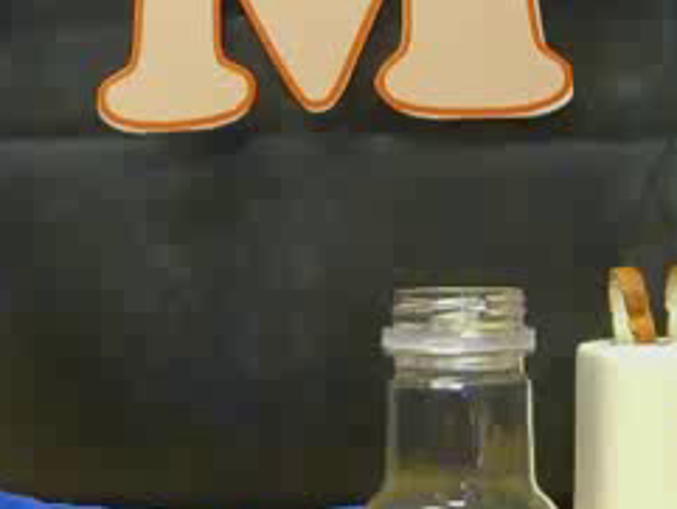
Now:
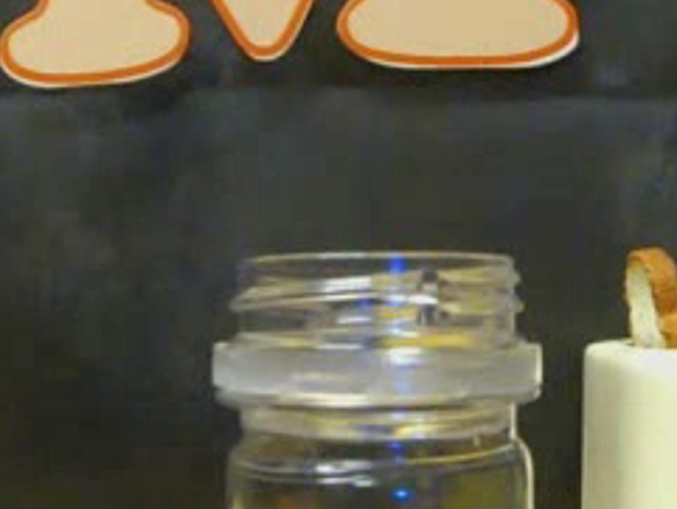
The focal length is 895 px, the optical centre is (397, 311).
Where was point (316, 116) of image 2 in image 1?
[358, 157]
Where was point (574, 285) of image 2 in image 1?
[569, 295]
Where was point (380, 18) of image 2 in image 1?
[411, 76]
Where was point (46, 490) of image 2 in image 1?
[130, 465]
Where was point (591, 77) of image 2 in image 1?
[583, 123]
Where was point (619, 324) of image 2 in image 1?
[604, 327]
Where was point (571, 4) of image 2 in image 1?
[567, 62]
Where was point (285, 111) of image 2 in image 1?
[333, 152]
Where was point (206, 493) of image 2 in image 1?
[267, 465]
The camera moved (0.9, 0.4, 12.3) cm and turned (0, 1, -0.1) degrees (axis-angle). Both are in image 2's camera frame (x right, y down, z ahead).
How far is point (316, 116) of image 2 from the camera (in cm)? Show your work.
In image 1: (358, 157)
Lens distortion: too large to triangulate
Estimated depth ≈ 49.8 cm
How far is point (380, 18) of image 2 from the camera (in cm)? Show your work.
In image 1: (411, 76)
Lens distortion: too large to triangulate
Estimated depth ≈ 48.7 cm
